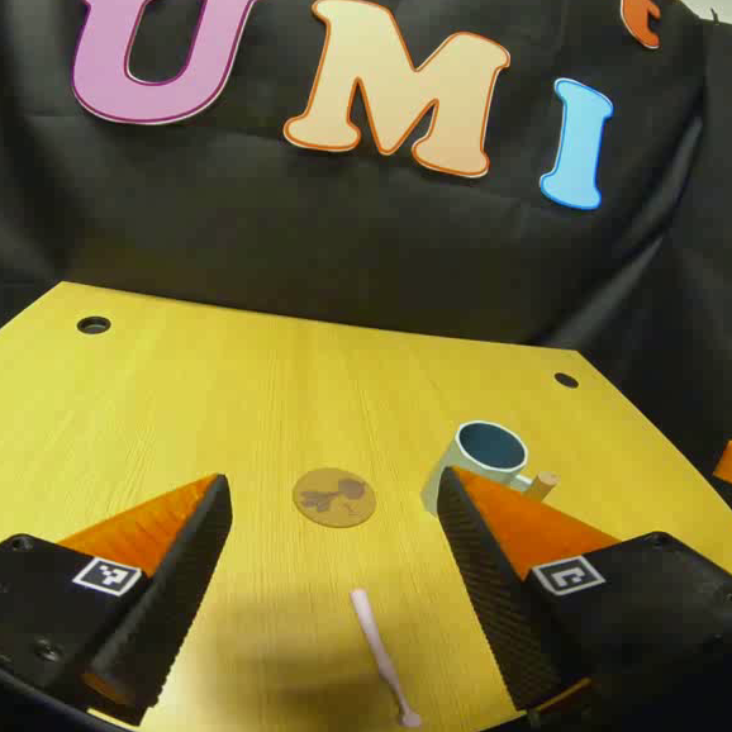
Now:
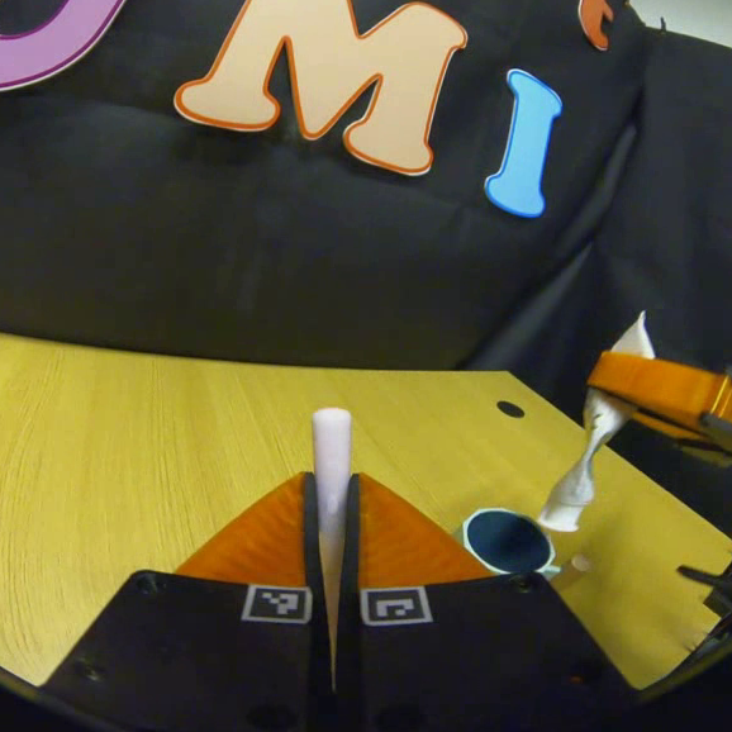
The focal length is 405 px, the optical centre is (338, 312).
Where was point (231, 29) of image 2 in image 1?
[315, 76]
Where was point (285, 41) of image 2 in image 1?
[357, 80]
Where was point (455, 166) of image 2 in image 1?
[511, 167]
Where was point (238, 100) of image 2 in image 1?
[329, 129]
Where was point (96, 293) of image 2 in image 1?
[232, 268]
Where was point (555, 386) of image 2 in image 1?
[631, 364]
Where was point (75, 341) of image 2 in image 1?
[214, 302]
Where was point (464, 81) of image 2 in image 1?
[512, 95]
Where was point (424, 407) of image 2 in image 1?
[485, 369]
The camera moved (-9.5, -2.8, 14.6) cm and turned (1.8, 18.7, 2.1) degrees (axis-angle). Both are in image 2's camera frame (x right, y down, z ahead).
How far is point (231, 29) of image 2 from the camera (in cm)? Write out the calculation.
In image 1: (315, 76)
Lens distortion: too large to triangulate
Estimated depth ≈ 32.2 cm
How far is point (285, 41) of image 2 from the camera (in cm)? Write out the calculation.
In image 1: (357, 80)
Lens distortion: too large to triangulate
Estimated depth ≈ 35.4 cm
